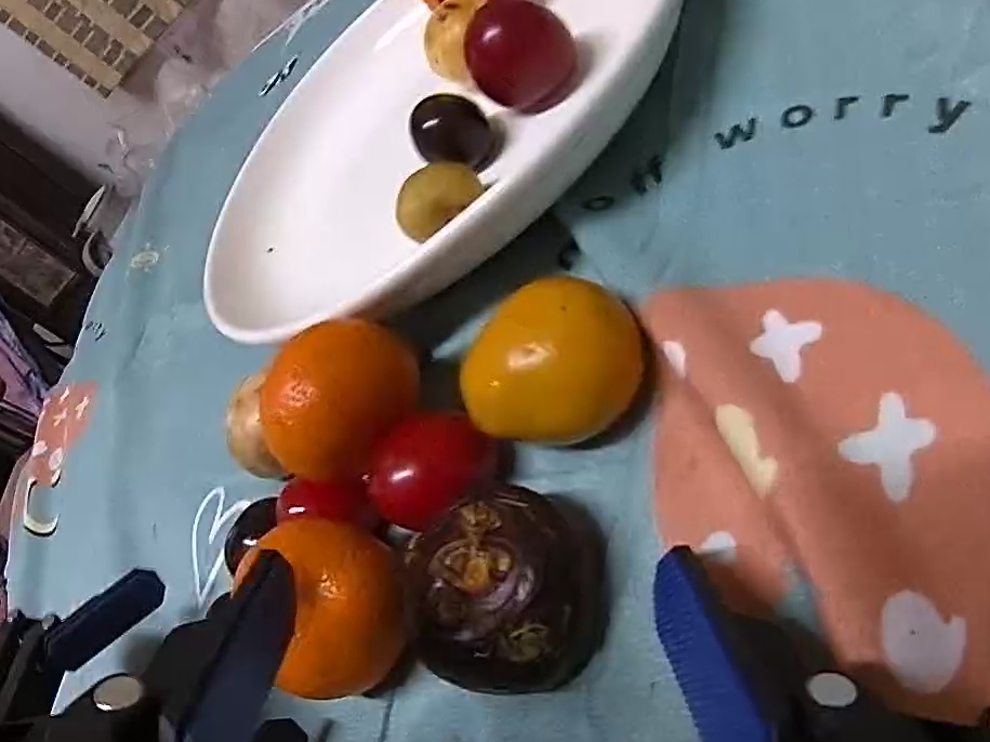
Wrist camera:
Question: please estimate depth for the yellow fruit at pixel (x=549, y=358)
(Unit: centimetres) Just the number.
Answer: 13.8

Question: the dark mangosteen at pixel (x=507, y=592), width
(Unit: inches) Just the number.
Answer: 1.6

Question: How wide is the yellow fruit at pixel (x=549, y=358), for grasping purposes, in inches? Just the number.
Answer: 1.5

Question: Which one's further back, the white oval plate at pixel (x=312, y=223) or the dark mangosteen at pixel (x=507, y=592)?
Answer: white oval plate

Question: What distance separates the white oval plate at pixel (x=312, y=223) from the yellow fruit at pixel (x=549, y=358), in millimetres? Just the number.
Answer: 206

